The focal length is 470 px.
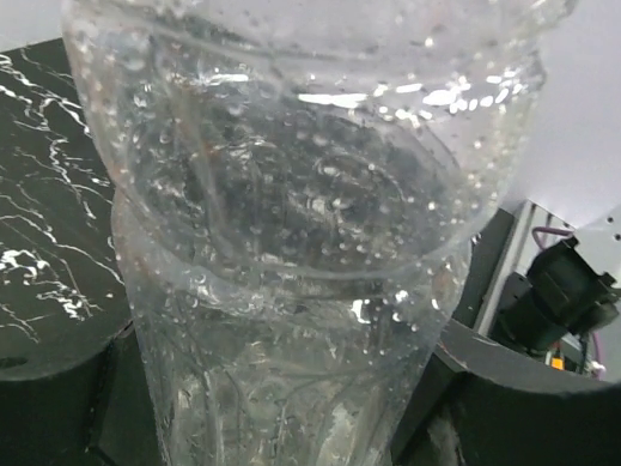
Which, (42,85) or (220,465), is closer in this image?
(220,465)

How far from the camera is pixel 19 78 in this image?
61.3 cm

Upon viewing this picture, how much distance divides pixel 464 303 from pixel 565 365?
136mm

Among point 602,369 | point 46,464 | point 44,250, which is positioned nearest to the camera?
point 46,464

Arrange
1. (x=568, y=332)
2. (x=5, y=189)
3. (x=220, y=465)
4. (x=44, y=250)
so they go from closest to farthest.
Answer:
1. (x=220, y=465)
2. (x=44, y=250)
3. (x=5, y=189)
4. (x=568, y=332)

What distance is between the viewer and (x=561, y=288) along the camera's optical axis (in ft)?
1.597

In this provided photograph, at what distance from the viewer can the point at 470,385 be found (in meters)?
0.074

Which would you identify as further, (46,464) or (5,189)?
(5,189)

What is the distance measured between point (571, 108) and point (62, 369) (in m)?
0.788

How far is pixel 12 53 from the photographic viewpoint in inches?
25.41

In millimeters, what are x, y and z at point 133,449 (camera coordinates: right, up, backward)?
(-36, -43, -92)

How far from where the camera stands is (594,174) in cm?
74.4

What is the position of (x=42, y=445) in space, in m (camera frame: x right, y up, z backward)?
(-0.036, -0.029, -0.061)

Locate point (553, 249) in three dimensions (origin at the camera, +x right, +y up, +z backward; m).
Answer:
(0.251, -0.017, -0.492)

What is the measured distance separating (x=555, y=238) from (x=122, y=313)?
0.779 m

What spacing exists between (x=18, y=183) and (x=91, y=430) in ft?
1.686

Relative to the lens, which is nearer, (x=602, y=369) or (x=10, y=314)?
(x=10, y=314)

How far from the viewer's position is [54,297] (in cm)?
42.2

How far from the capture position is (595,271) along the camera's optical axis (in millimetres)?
460

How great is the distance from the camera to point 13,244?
444mm

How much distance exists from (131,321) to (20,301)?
389 millimetres

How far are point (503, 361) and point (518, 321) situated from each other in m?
0.526

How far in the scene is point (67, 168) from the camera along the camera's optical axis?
533mm
